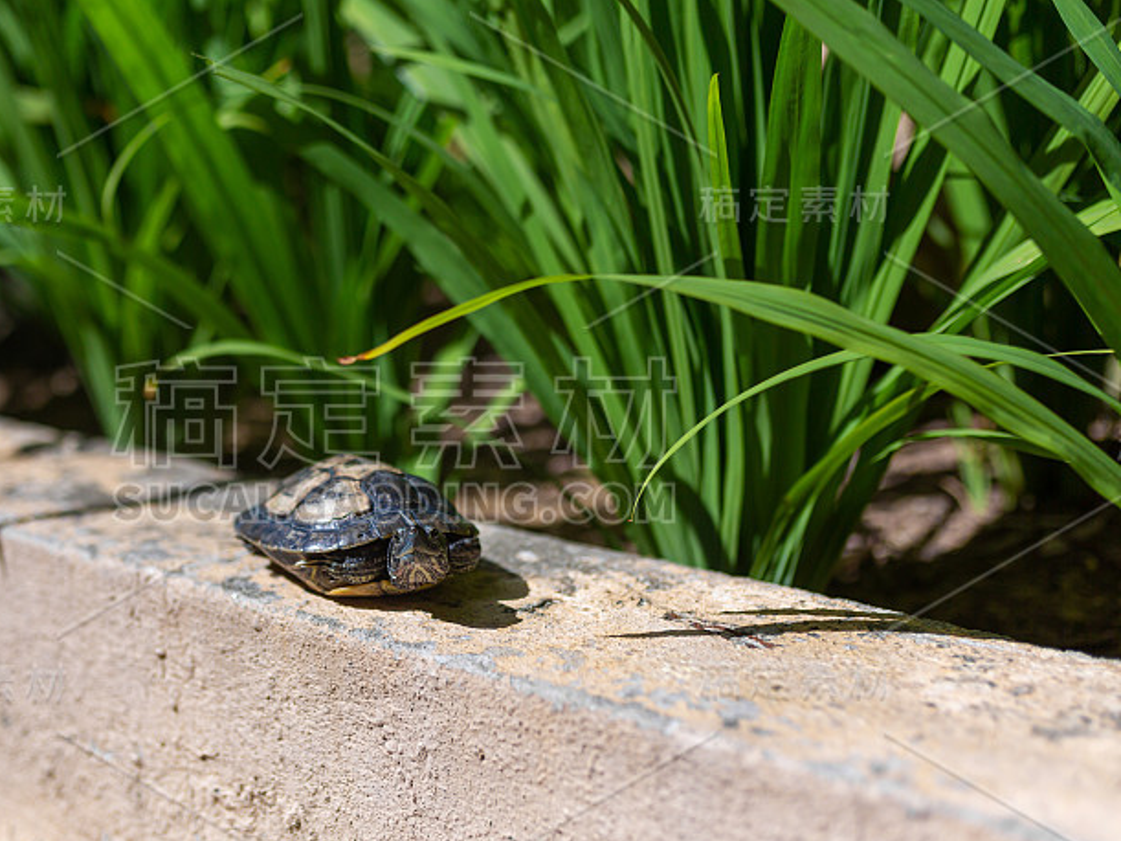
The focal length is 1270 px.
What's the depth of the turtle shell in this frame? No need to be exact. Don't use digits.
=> Sixty-one centimetres.
